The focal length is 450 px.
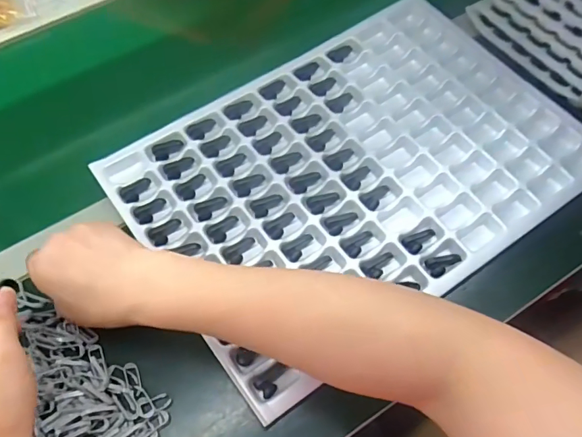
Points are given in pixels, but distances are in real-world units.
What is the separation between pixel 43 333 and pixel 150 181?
190mm

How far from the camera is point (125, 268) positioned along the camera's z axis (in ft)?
1.117

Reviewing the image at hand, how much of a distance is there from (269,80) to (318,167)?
0.135 m

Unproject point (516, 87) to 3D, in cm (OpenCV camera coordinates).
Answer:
(25.8, -14.6, 56.6)

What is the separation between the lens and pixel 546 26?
1.832ft

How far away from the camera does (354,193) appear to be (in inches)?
18.91

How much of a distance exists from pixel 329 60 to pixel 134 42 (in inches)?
11.89

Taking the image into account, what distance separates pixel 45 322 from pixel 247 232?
0.701 ft

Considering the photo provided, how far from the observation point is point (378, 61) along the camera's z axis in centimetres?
59.2

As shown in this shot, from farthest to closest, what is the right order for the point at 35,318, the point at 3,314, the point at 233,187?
the point at 233,187, the point at 35,318, the point at 3,314

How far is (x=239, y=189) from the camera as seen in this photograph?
1.605ft

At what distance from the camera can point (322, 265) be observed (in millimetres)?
449

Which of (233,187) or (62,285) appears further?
(233,187)

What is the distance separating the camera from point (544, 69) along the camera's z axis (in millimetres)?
584

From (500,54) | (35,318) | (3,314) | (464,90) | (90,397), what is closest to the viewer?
(3,314)

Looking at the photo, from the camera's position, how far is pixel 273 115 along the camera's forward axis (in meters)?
0.535

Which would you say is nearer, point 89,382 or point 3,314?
point 3,314

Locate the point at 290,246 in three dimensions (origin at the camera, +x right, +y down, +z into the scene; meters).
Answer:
(-0.003, 0.030, 0.450)

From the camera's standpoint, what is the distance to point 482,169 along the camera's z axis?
51.9 centimetres

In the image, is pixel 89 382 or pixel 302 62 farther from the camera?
pixel 302 62

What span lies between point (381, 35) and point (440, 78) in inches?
3.90

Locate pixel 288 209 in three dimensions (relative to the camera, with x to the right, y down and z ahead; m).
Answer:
(-0.005, -0.006, 0.473)

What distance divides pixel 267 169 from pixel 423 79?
0.767 ft
